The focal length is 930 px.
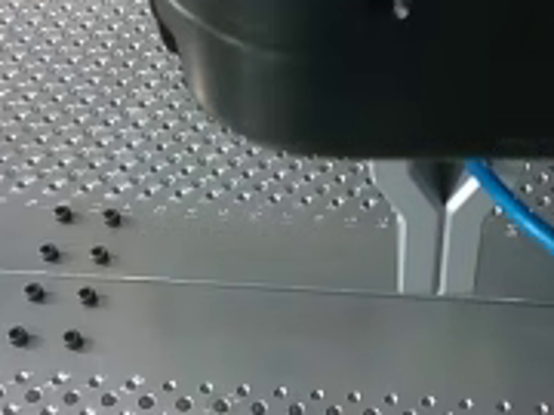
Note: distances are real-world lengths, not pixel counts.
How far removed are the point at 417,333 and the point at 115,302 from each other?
0.17m

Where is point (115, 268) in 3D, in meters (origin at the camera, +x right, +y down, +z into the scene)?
(-0.095, 0.037, 0.563)

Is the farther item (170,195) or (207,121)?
(207,121)

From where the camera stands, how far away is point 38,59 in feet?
2.28

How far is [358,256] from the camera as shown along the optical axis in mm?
558

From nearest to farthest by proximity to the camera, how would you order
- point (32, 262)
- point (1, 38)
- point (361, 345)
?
1. point (361, 345)
2. point (32, 262)
3. point (1, 38)

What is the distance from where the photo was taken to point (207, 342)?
1.718 feet

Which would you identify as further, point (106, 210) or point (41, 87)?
point (41, 87)

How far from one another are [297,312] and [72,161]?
0.19 m

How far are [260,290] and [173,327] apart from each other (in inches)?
2.11

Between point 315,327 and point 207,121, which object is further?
point 207,121

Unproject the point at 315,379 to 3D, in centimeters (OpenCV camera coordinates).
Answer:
(2.1, 9.3, 50.4)

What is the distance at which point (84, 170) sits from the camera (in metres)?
0.62

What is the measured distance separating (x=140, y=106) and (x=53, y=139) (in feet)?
0.20

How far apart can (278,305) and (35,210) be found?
0.559 ft

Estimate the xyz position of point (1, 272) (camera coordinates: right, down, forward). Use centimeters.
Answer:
(-16.0, 3.8, 56.6)

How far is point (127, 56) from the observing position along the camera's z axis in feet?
2.27

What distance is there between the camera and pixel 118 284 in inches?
21.84

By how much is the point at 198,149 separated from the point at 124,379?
17.7 cm

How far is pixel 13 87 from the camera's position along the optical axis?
677mm

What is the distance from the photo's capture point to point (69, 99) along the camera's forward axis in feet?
2.18

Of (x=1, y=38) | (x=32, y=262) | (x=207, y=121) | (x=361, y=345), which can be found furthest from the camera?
(x=1, y=38)

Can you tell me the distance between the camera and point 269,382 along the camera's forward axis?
0.50m
